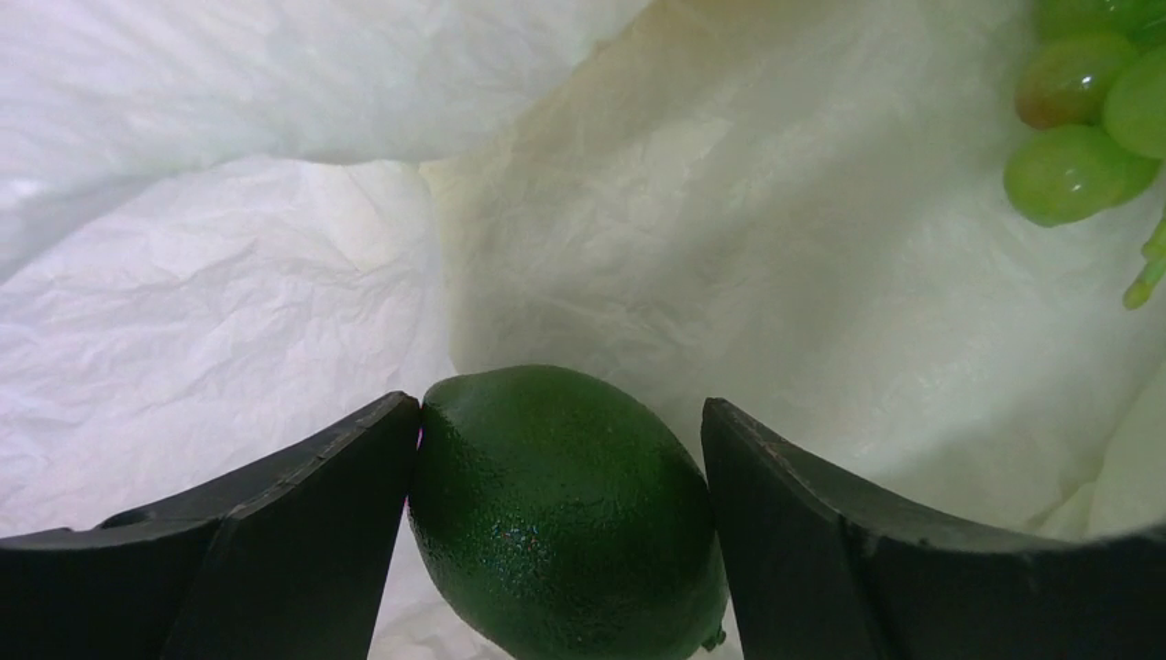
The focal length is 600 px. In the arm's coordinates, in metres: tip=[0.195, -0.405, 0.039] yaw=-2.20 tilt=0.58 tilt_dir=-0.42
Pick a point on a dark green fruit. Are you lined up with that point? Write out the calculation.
Dark green fruit: at (560, 509)
Where the gripper would land: (559, 405)
Gap right in the picture ≈ 0.007 m
Gap up in the picture ≈ -0.004 m
Picture right, in the arm's axes = (cos(yaw), sin(yaw)) = (cos(-2.20), sin(-2.20)) = (-0.589, -0.808)
Picture up, in the arm's axes = (-sin(yaw), cos(yaw)) = (0.808, -0.589)
Move = gap right · picture right + gap up · picture up = 0.007 · (-0.589, -0.808) + (-0.004) · (0.808, -0.589) = (-0.007, -0.003) m
Target = tip + move = (0.195, -0.405) + (-0.007, -0.003) = (0.188, -0.408) m
Length of the move = √((-0.007)² + (-0.003)²) = 0.008 m
Lined up (within 0.02 m)? 0.008 < 0.02, so yes
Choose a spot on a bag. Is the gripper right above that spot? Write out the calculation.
Bag: at (697, 216)
Where the gripper would land: (559, 405)
Gap right in the picture ≈ 0.031 m
Gap up in the picture ≈ 0.045 m
Picture right, in the arm's axes = (cos(yaw), sin(yaw)) = (cos(-2.20), sin(-2.20)) = (-0.589, -0.808)
Picture up, in the arm's axes = (-sin(yaw), cos(yaw)) = (0.808, -0.589)
Move = gap right · picture right + gap up · picture up = 0.031 · (-0.589, -0.808) + 0.045 · (0.808, -0.589) = (0.018, -0.052) m
Target = tip + move = (0.195, -0.405) + (0.018, -0.052) = (0.213, -0.457) m
Length of the move = √(0.018² + (-0.052)²) = 0.055 m
Lined up (within 0.02 m)? 0.055 ≥ 0.02, so no
